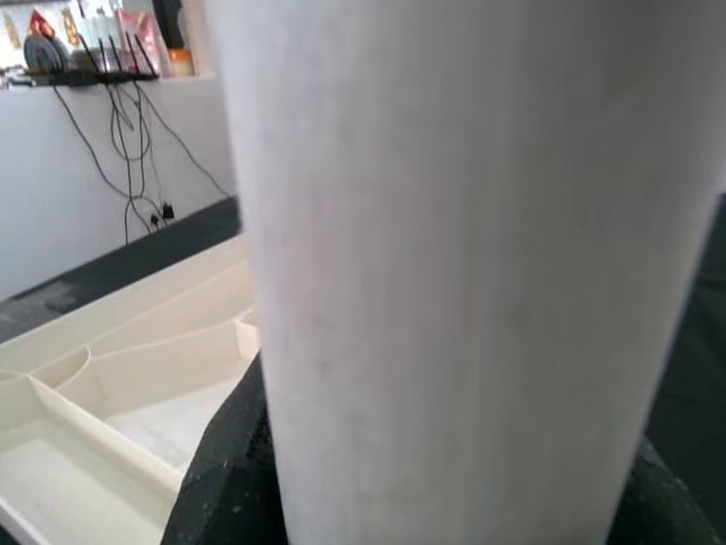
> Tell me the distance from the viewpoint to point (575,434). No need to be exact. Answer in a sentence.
The depth at point (575,434) is 57 mm.
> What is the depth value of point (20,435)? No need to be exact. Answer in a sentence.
Measured from the camera, point (20,435) is 264 mm away.
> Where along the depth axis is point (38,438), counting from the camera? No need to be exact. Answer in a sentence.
Point (38,438) has a depth from the camera of 264 mm.
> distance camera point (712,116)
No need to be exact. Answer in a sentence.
In camera coordinates, point (712,116) has a depth of 45 mm.
